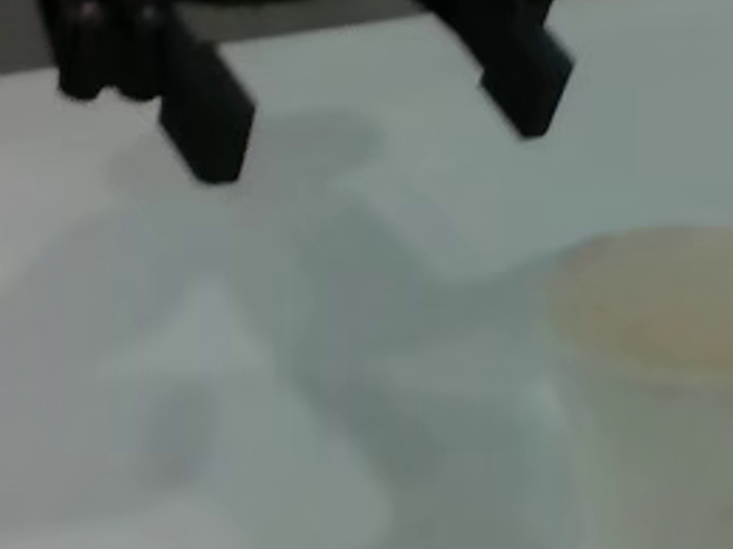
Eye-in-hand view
Q: 200 millimetres: is point (x=674, y=510) farther than that from the camera?
A: Yes
Q: i need the depth for point (x=168, y=329)
(in mm) Reply in plain English.
A: Roughly 557 millimetres.
Q: How much distance separates the camera from point (x=700, y=490), in mm? Reply in plain English.
A: It's 375 millimetres away.
Q: i need the depth for point (x=298, y=457)
(in mm) Reply in plain English.
A: It's about 488 millimetres away.
Q: How far is point (x=298, y=457) to point (x=674, y=510), in mm? Reply in plain English.
A: It's about 139 millimetres.
Q: Point (x=148, y=174) is how far from point (x=700, y=490), in mm? Reply in plain English.
A: About 334 millimetres, straight-line.
Q: is point (x=21, y=502) further away than 200 millimetres from cam
A: Yes
